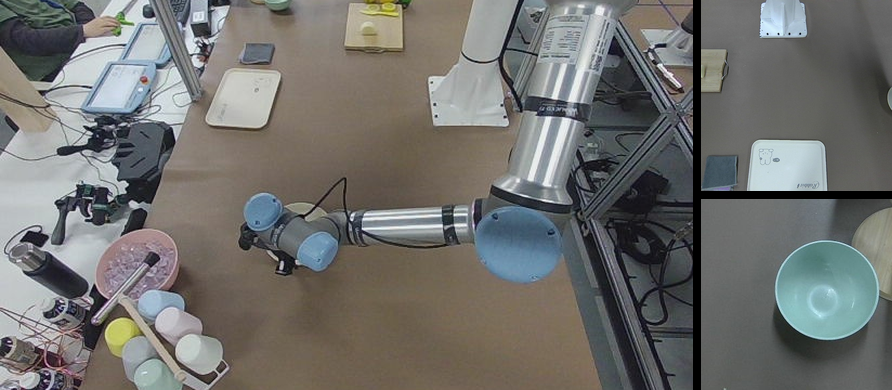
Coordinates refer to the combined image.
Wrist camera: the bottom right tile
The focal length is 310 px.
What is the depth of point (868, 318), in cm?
38.9
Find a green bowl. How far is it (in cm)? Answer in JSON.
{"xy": [826, 290], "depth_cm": 45.2}
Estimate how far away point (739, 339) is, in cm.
44.8
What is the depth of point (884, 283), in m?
0.450
